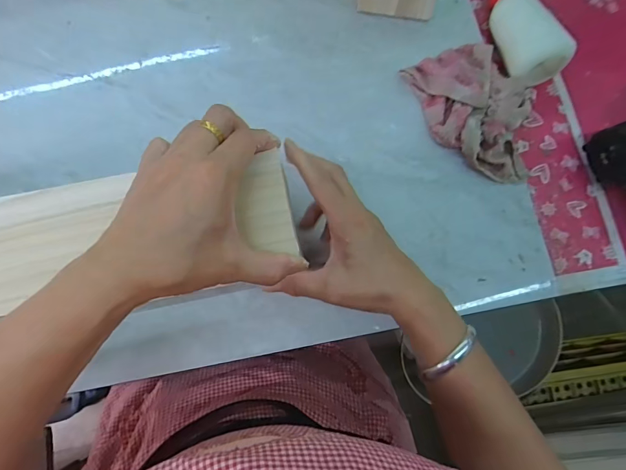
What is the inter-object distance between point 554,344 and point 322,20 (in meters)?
0.676

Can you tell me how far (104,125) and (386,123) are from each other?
12.49 inches

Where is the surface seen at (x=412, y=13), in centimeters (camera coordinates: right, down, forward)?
(11.7, -26.0, 45.1)

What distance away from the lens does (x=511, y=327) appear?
2.474 feet

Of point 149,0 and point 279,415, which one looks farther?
point 149,0

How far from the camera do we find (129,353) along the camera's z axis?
377 millimetres

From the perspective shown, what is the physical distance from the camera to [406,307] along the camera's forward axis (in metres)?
0.293

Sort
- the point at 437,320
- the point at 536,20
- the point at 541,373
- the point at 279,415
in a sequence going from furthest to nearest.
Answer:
the point at 541,373, the point at 536,20, the point at 279,415, the point at 437,320

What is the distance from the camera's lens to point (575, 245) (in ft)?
1.375

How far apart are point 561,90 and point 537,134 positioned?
0.066 metres

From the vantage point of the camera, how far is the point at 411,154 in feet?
1.392

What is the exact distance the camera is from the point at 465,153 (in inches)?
16.25

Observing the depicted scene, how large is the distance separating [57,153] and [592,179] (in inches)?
23.18

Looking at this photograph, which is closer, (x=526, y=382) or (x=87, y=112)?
(x=87, y=112)

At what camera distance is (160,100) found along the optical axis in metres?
0.439

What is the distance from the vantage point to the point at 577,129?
1.452 ft

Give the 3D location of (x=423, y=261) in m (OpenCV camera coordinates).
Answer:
(0.117, 0.028, 0.408)

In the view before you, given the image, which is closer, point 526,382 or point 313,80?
point 313,80

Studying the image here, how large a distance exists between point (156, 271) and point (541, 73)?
0.445m

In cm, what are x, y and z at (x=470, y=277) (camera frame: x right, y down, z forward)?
(16.5, 4.4, 40.1)

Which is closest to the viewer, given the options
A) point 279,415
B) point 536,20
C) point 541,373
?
point 279,415

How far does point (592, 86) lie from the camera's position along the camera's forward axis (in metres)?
0.459

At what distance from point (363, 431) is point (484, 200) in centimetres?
27.1
